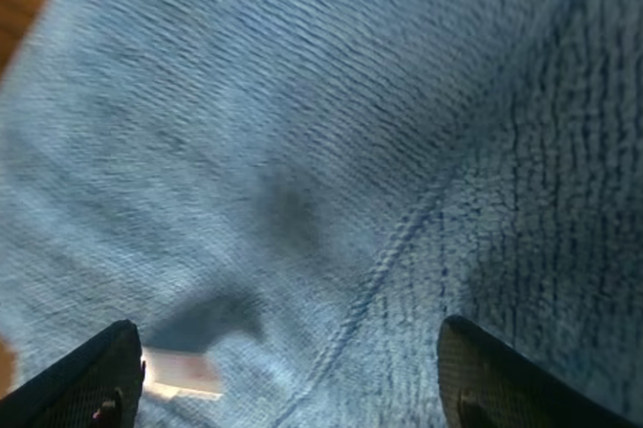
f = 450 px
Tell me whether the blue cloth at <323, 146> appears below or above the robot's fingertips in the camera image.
above

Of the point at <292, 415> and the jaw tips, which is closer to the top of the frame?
the jaw tips

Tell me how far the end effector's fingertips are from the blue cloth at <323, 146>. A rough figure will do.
2 inches

